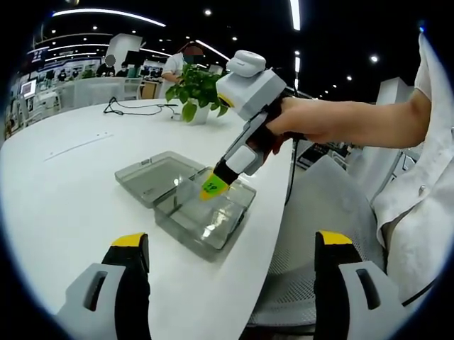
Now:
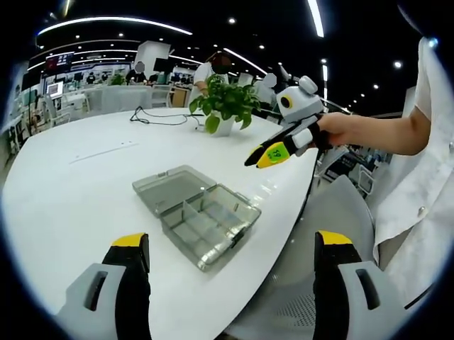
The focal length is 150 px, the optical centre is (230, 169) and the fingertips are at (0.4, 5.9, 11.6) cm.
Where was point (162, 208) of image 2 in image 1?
[152, 196]
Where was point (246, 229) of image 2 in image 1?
[244, 211]
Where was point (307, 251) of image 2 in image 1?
[301, 232]
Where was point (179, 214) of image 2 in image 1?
[171, 201]
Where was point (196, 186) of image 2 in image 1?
[183, 171]
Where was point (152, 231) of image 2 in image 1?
[145, 224]
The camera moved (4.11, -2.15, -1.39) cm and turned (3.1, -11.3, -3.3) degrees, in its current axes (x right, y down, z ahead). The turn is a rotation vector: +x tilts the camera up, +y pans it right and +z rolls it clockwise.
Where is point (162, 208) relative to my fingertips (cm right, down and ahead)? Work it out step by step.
In image 1: (152, 196)
Lens distortion: large, but it mostly cancels out here
Corrected for the turn = (152, 196) rotated by (-3.1, 11.3, 3.3) degrees = (184, 199)
Shift in x = 184 - 162 = 22 px
Pixels from centre = 184 - 230 = -46 px
Depth = (focal length * move right - pixels from centre * move ahead) / shift = (150 * 4.11 - (-46) * (-1.39)) / 22 = (616.5 - 63.94) / 22 = 552.56 / 22 = 25.1 cm
Right of the camera: about -12.7 cm
Down from the camera: about 7.3 cm
Offset = (right, down, depth) - fingertips = (-12.7, 7.3, 25.1) - (0.4, 5.9, 11.6) = (-13.1, 1.4, 13.5) cm
Between the fingers? no
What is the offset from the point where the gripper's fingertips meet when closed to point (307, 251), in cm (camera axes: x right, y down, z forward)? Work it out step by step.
In image 1: (301, 232)
Lens distortion: too large to triangulate
Depth by eye: about 23.2 cm
Right of the camera: about 15.1 cm
Down from the camera: about 16.0 cm
Offset = (right, down, depth) - fingertips = (15.1, 16.0, 23.2) - (0.4, 5.9, 11.6) = (14.7, 10.1, 11.6) cm
Between the fingers? no
